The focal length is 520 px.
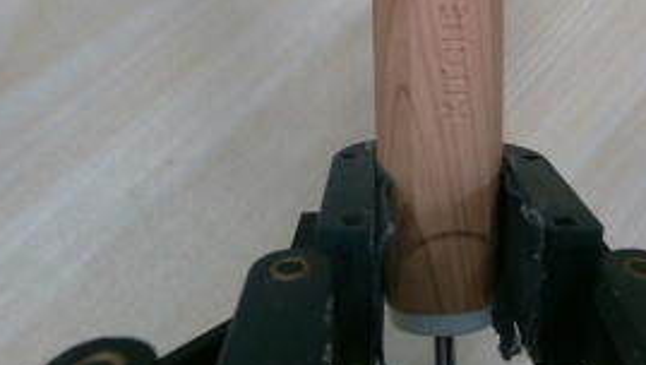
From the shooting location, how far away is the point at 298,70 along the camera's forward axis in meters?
0.154

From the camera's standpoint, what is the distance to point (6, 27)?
0.154 meters

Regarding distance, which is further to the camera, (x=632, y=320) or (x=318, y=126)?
(x=318, y=126)

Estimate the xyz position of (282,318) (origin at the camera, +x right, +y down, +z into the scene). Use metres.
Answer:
(-0.005, 0.016, 0.065)

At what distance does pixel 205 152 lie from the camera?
151 mm

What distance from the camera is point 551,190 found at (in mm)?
84

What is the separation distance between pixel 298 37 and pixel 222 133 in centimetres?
3.6

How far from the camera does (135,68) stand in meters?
0.153

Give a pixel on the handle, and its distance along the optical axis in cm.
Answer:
[438,78], 8.7 cm

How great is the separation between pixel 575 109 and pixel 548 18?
1.21 inches

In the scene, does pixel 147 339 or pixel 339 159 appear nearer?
pixel 339 159

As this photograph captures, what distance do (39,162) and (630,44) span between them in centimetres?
17.9

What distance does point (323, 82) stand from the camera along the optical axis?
0.153 meters

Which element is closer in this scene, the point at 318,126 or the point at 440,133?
the point at 440,133

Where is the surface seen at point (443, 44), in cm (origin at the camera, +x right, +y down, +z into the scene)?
(2.1, -2.4, 8.6)

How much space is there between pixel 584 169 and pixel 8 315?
16.4 centimetres

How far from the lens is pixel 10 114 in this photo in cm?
15.2

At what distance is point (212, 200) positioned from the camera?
150mm
